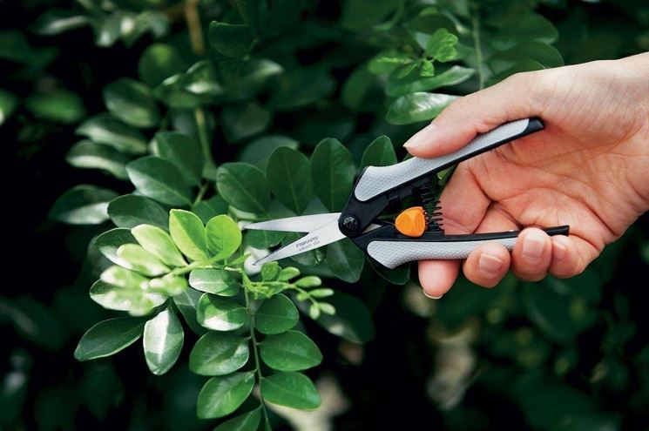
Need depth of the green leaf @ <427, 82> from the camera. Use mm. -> 585 mm.
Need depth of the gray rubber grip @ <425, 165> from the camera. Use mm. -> 569 mm.
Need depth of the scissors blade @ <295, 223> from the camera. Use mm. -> 575 mm.
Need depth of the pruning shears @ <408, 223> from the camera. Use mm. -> 574 mm.
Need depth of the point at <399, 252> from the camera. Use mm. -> 576 mm.
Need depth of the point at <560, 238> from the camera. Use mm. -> 574 mm.
